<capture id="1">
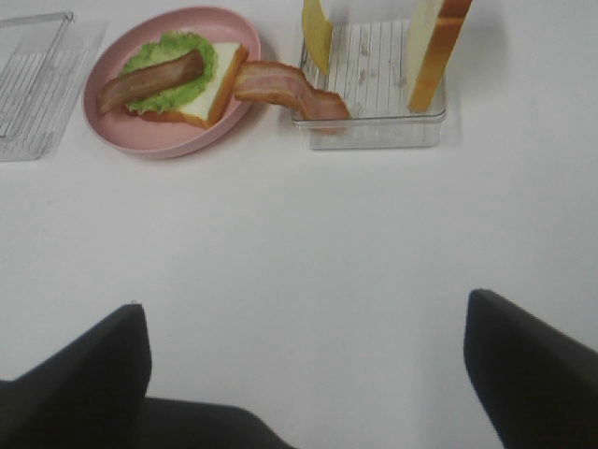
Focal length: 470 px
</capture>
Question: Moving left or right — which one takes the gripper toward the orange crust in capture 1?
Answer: left

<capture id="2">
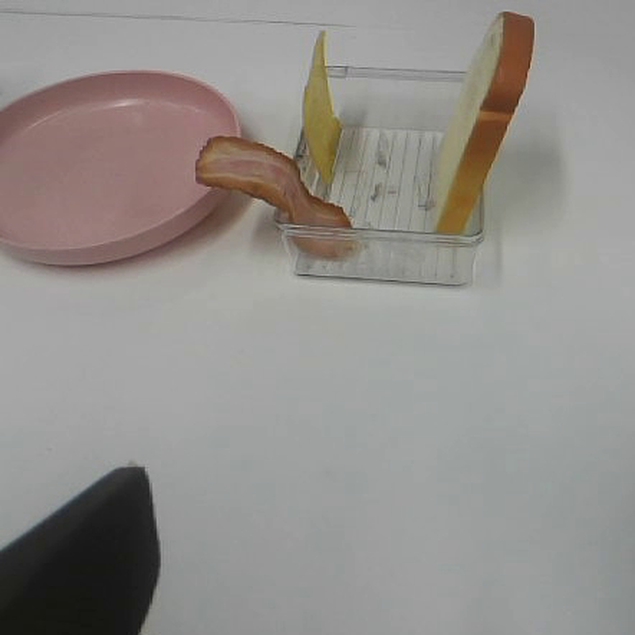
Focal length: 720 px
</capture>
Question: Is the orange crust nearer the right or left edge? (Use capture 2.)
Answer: right

